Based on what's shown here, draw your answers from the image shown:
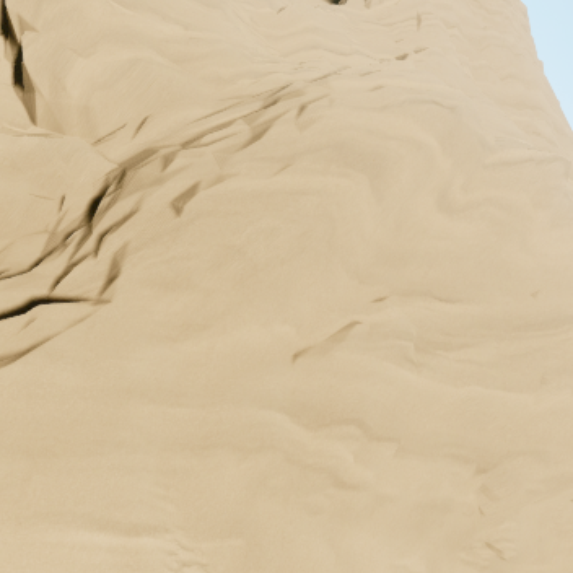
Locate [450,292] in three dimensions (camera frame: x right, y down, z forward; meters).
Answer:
(3.71, 0.01, 12.28)

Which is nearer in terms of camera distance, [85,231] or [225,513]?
[225,513]

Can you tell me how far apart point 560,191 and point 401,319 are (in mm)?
5190

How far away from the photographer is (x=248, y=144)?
31.9 ft

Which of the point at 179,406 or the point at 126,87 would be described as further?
the point at 126,87

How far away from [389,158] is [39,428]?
7.36 m

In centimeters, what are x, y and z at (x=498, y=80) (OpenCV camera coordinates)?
(755, -739, 1786)

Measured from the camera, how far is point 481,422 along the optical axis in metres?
12.0

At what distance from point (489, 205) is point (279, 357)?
5934 millimetres

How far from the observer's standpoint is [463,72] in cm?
1649

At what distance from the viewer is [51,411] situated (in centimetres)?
822

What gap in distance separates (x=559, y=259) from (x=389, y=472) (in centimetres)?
676

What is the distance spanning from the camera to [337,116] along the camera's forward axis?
9.44 meters

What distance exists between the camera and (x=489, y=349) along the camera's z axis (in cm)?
1213

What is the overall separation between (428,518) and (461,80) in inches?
487

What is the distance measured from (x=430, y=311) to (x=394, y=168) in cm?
360

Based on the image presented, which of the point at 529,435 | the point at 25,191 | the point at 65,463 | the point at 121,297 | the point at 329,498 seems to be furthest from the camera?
the point at 529,435

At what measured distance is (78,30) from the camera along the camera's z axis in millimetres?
11524

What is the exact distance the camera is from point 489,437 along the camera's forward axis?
40.8 ft

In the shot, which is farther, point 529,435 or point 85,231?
point 529,435

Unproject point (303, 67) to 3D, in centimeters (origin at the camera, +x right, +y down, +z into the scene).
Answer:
(45, -566, 1264)

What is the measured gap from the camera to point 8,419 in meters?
8.03

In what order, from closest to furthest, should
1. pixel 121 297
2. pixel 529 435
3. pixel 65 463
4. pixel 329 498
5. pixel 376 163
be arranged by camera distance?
1. pixel 65 463
2. pixel 121 297
3. pixel 376 163
4. pixel 329 498
5. pixel 529 435
